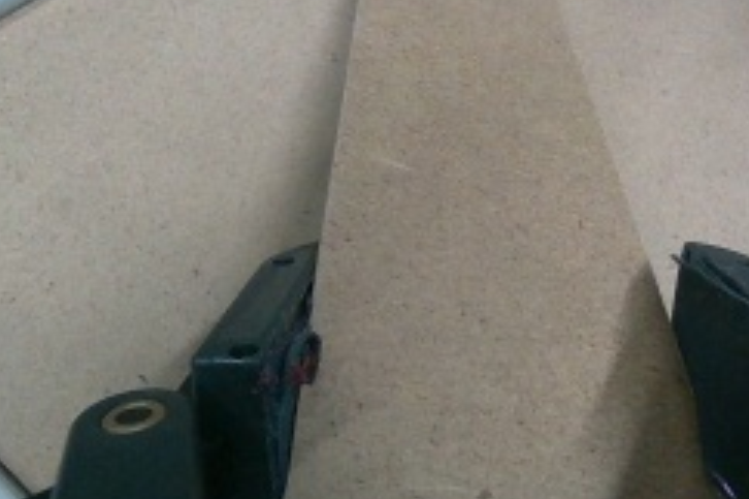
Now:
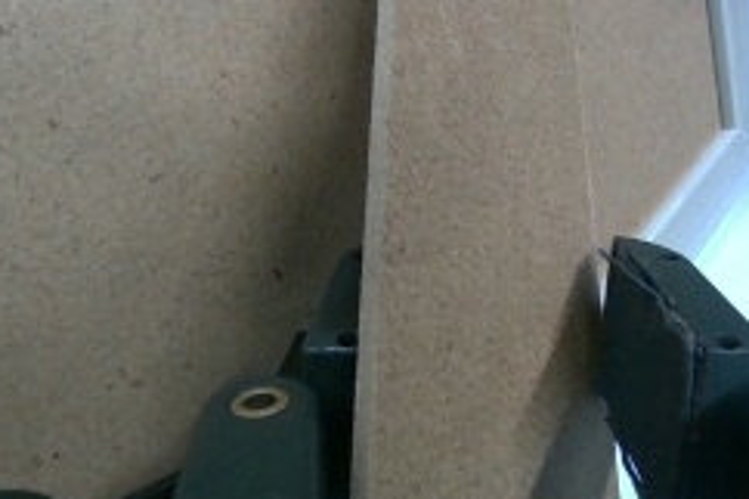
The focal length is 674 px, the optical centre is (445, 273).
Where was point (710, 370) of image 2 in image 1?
on the gripper
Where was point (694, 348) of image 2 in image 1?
on the gripper
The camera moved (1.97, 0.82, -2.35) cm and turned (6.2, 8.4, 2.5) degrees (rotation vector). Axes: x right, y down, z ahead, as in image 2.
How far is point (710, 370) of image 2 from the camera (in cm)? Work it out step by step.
Match in image 1: it moves with the camera, so can't triangulate
Depth ≈ 7.1 cm
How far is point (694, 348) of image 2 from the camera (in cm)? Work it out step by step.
Match in image 1: it moves with the camera, so can't triangulate
Depth ≈ 7.3 cm
